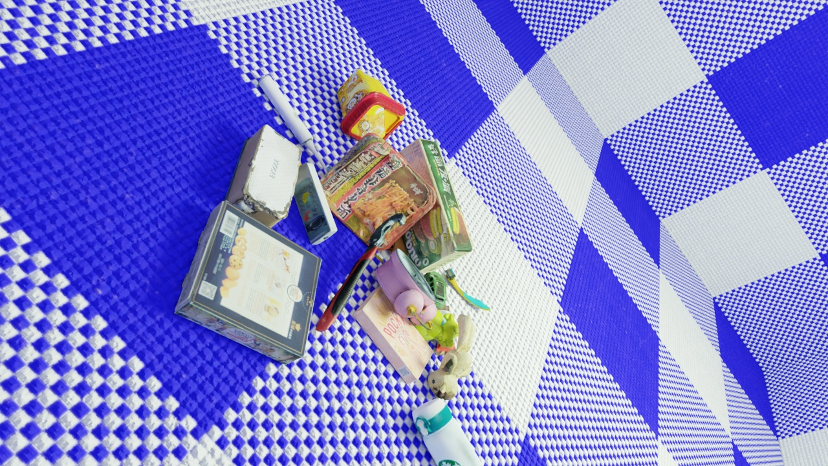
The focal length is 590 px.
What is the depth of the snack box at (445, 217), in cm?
115.3
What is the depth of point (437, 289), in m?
1.148
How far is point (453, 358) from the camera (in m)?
1.029
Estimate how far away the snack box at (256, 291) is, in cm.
84.4
